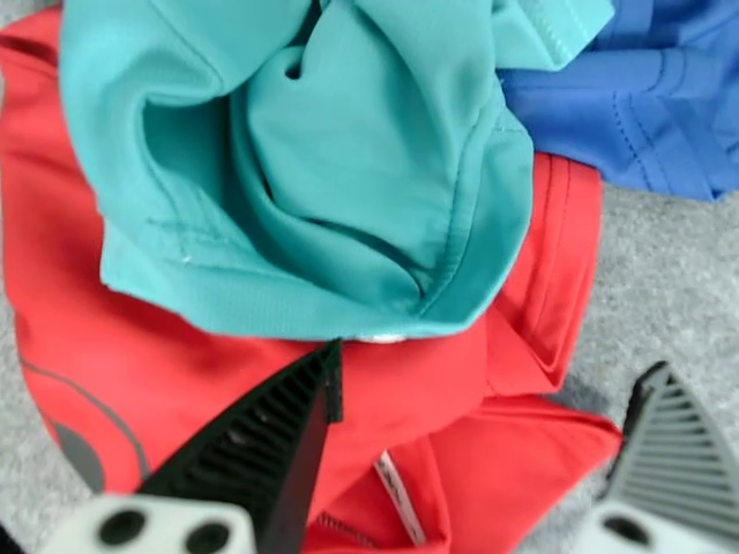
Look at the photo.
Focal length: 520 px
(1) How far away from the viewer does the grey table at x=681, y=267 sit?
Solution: 18.2 cm
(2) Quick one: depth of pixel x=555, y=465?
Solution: 18.3 cm
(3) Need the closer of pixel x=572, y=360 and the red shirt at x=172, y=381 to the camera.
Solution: the red shirt at x=172, y=381
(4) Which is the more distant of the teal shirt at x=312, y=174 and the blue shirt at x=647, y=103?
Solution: the blue shirt
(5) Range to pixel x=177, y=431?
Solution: 15.8 cm
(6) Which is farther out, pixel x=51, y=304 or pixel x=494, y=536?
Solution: pixel x=494, y=536
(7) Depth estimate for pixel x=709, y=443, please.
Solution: 8.9 cm
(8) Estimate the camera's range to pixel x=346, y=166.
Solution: 14.5 cm
